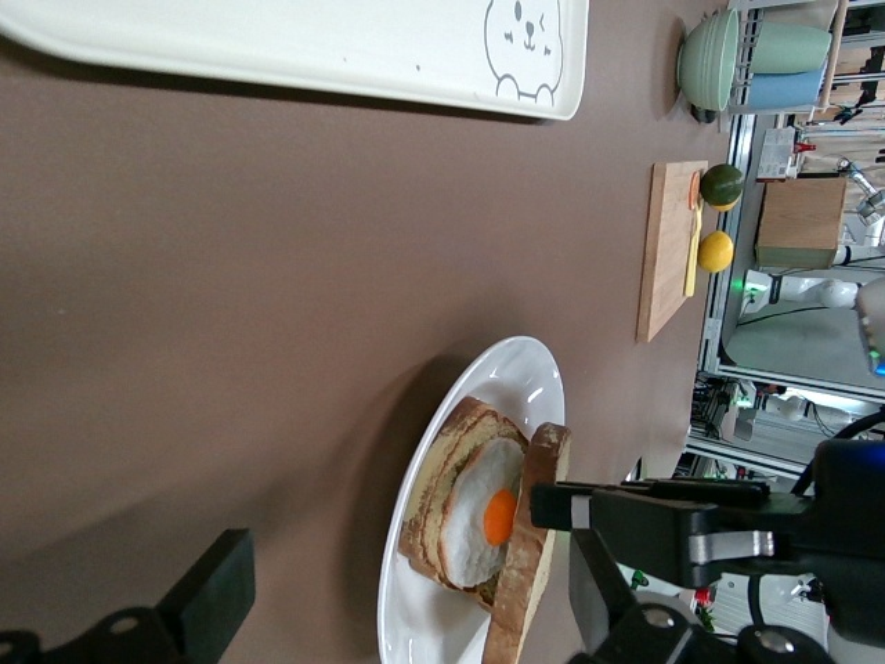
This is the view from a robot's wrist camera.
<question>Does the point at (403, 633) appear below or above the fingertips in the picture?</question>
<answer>Below.</answer>
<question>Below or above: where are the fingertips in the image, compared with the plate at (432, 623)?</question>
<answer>Above.</answer>
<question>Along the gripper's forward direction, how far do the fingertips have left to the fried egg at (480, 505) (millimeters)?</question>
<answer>144 mm.</answer>
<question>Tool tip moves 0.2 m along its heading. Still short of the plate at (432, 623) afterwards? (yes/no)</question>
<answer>No.</answer>
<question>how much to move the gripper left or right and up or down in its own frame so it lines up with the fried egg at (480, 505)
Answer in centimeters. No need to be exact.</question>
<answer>Right by 3 cm, then down by 5 cm.</answer>
